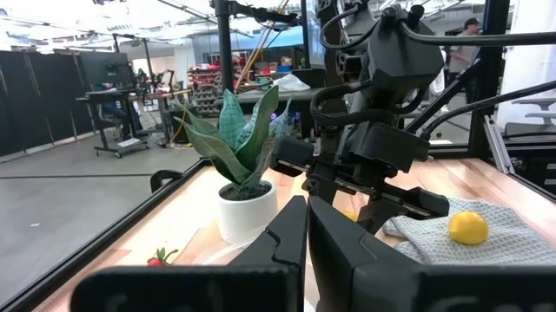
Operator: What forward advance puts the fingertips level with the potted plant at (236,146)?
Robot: Approximately 11.4 in.
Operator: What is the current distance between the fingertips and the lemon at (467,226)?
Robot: That's about 13.4 in.
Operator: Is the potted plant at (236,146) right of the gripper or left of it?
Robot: Left.
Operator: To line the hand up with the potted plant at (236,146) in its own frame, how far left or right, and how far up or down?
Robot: Move 2.9 in left and 2.5 in down.
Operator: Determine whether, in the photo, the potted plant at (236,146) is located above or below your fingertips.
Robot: The potted plant at (236,146) appears above the fingertips in the photo.
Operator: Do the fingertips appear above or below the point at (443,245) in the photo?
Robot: In the photo, the fingertips are above the point at (443,245).
